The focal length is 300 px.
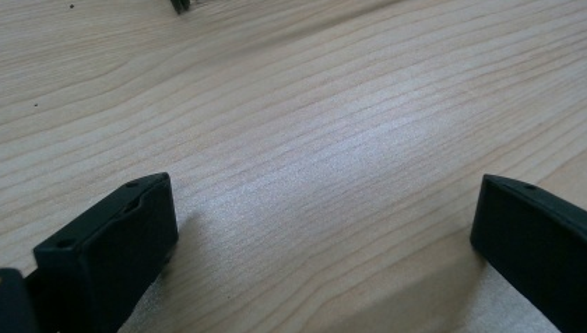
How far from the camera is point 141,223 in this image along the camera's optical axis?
6.9cm

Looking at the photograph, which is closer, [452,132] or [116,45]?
[452,132]

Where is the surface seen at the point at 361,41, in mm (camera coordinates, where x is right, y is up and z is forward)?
(30, 56, 136)

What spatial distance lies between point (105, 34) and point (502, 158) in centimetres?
17.5

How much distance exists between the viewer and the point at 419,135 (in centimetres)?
11.4

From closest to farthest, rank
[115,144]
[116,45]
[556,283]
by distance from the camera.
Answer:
[556,283] < [115,144] < [116,45]

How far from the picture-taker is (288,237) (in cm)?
9.7

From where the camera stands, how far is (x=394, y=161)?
109 millimetres

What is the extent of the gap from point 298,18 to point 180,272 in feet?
0.392

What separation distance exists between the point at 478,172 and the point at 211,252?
3.75 inches

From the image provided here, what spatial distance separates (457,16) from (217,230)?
14.6 cm

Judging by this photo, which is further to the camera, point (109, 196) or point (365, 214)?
point (365, 214)

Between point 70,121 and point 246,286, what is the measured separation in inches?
3.70

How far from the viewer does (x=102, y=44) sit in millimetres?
135

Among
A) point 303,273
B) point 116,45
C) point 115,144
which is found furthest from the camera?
point 116,45

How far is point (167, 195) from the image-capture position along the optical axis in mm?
80

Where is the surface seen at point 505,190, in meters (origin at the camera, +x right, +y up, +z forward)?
(0.050, -0.006, 0.072)

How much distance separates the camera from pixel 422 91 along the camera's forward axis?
4.86 inches

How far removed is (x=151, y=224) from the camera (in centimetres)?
7.4

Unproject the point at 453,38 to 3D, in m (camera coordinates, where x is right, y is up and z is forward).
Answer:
(0.073, 0.058, 0.137)

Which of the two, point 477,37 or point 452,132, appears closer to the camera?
point 452,132

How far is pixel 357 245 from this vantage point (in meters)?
0.096

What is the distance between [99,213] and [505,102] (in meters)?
0.143
